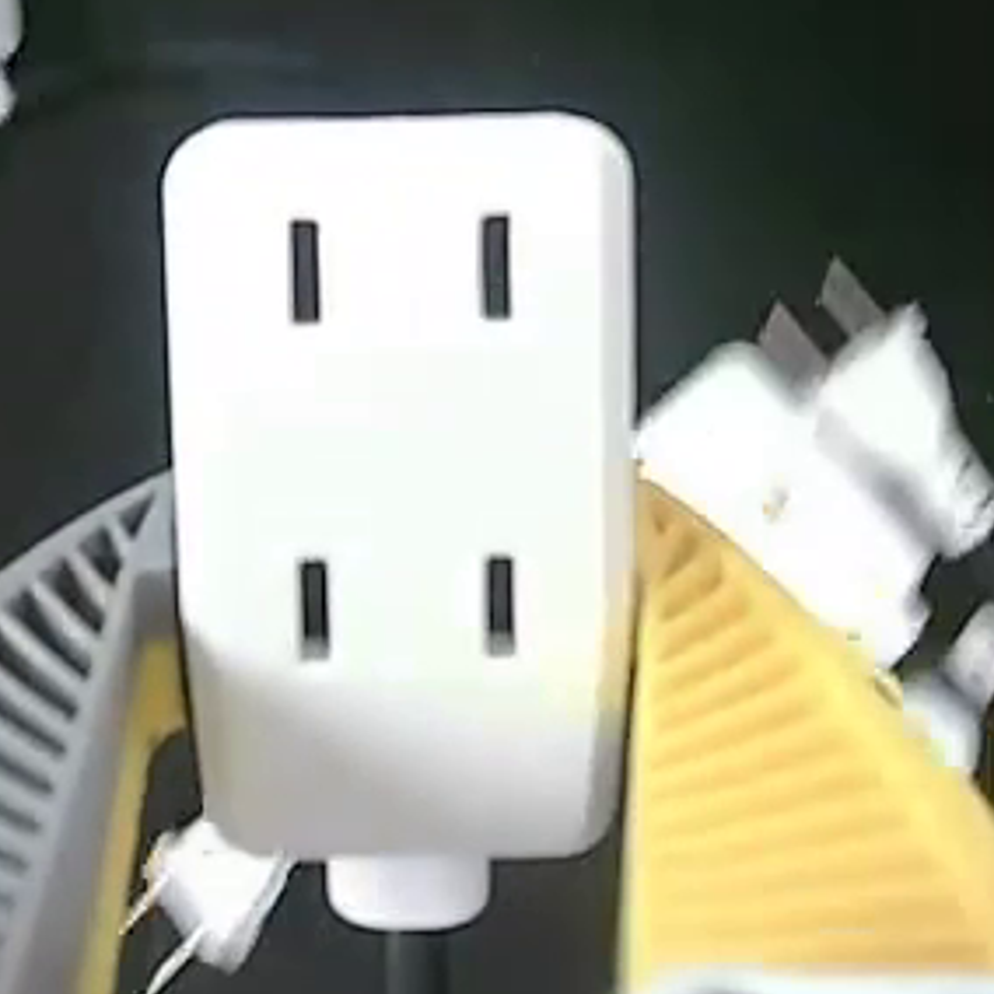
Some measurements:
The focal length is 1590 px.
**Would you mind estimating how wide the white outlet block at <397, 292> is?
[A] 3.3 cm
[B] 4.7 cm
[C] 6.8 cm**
[A]

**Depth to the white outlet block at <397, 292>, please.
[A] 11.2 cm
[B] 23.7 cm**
[A]

